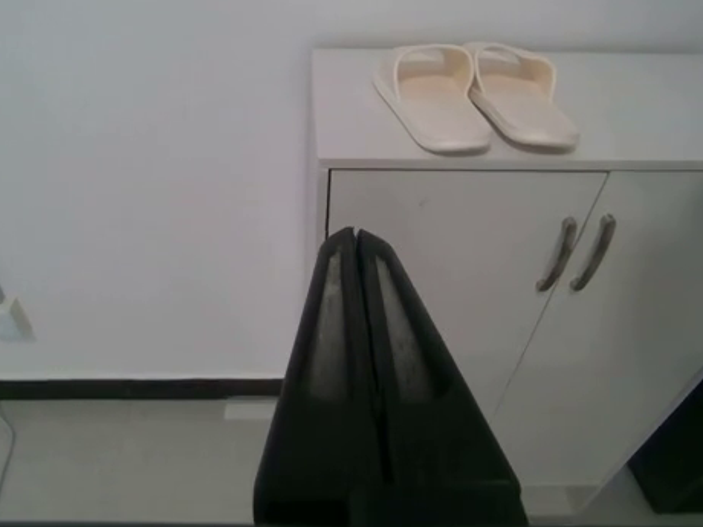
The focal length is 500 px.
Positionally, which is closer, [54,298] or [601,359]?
[601,359]

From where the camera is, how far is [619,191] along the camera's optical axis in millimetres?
434

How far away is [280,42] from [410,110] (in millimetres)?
233

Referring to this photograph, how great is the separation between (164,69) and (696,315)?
640 mm

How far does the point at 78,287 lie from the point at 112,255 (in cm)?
9.2

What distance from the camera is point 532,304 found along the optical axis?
509mm

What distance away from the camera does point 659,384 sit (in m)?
0.623

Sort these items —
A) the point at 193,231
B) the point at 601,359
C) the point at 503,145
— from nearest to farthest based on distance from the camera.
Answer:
1. the point at 503,145
2. the point at 601,359
3. the point at 193,231

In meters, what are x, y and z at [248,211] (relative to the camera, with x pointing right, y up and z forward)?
(-0.148, 0.073, 0.699)

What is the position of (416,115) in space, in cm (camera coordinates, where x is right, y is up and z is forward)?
(5.1, 12.0, 41.4)

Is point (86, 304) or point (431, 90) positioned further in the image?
point (86, 304)

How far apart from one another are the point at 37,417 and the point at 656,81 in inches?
42.33

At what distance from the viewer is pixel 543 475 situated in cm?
77.3

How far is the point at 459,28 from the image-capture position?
59.1 cm

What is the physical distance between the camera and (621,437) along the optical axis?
2.309 feet

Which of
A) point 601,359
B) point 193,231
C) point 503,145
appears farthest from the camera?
point 193,231

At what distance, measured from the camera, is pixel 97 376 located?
2.927 ft

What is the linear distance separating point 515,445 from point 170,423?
60.3 cm

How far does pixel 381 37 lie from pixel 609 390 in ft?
1.633

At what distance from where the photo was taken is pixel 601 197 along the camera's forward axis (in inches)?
17.11

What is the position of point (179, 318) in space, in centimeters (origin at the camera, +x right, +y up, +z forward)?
(-29.0, -9.2, 81.8)

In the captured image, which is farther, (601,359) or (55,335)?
(55,335)

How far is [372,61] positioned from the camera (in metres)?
0.539
